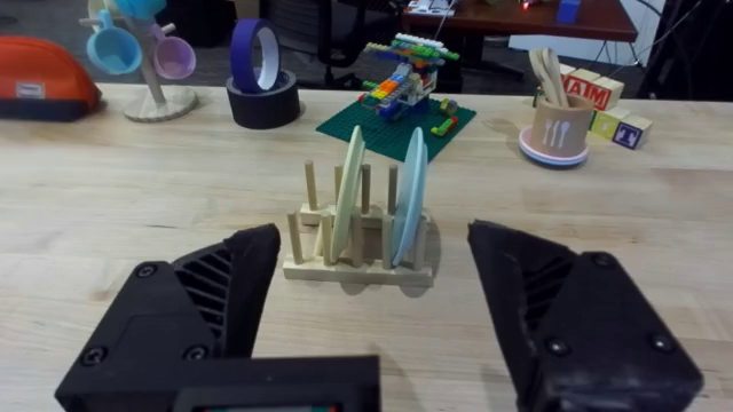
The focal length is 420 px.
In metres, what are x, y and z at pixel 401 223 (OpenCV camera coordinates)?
(0.023, 0.018, 0.323)

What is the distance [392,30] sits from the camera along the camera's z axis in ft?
6.724

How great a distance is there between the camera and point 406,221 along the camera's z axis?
0.293 m

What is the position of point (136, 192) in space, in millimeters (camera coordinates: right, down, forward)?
(-255, -8, 456)

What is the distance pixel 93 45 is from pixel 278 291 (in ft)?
1.303

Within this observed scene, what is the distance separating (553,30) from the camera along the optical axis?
3.908ft

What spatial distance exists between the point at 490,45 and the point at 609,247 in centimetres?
289.2

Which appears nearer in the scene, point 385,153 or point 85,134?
point 385,153

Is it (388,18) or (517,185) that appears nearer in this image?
(517,185)

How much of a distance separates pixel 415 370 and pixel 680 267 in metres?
0.262

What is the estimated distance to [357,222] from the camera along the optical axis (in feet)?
1.101

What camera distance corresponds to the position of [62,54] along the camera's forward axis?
55.0 centimetres

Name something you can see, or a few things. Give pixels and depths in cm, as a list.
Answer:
- dish rack (357,266): 35.3 cm

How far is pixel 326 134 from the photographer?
0.547m

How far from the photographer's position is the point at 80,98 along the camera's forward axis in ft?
1.869

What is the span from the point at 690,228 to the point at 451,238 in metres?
0.236

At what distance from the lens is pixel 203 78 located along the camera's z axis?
2.672 metres

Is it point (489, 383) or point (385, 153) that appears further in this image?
point (385, 153)
